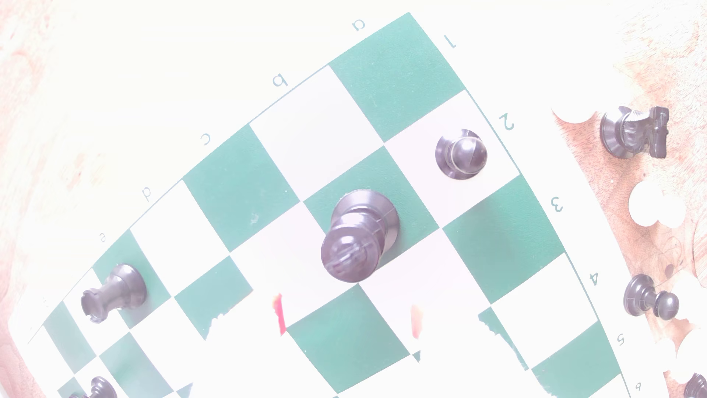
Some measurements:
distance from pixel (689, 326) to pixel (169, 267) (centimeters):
25.7
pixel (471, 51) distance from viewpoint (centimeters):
16.2
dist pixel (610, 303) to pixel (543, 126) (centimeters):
8.3
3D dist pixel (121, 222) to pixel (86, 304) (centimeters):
4.6
